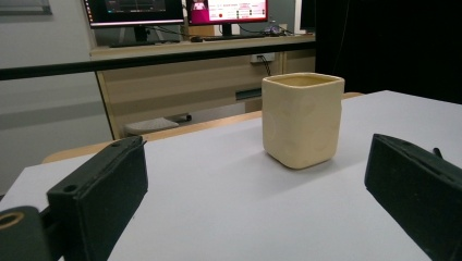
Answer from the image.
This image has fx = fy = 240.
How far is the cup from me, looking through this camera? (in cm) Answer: The estimated depth of the cup from the camera is 26.0 centimeters.
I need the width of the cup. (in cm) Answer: The cup measures 9.5 centimeters across.
